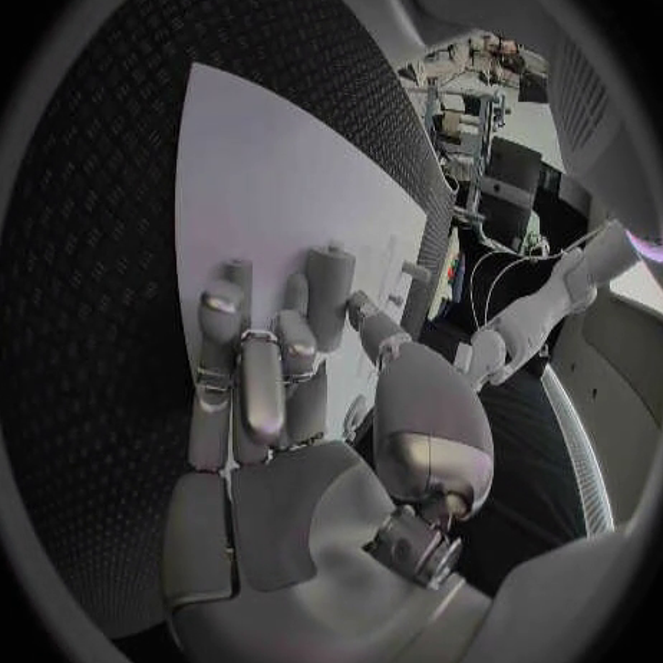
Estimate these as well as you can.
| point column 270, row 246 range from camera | 106 millimetres |
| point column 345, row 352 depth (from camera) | 229 millimetres |
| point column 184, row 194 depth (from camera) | 60 millimetres |
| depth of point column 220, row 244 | 83 millimetres |
